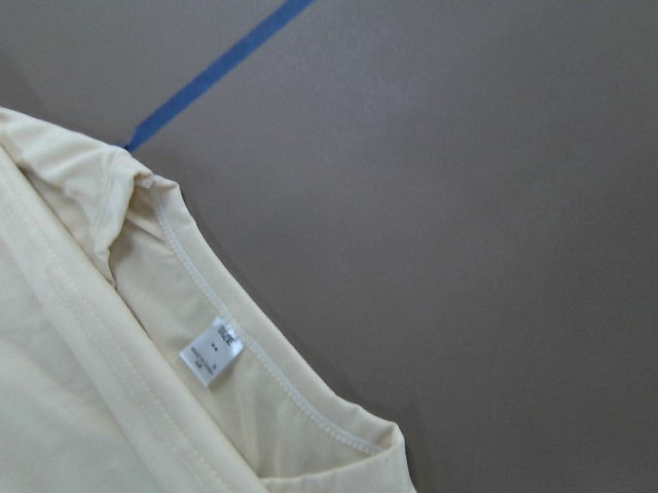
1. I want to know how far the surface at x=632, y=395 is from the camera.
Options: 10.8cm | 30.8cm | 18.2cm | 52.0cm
18.2cm
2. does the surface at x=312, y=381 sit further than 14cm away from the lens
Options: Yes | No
Yes
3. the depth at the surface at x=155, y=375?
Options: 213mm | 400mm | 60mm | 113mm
213mm
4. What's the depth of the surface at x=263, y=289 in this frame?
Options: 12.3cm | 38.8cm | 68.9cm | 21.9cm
21.9cm
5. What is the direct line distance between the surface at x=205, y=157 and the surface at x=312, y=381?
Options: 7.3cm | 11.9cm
11.9cm
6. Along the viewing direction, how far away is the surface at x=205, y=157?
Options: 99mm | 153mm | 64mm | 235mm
235mm
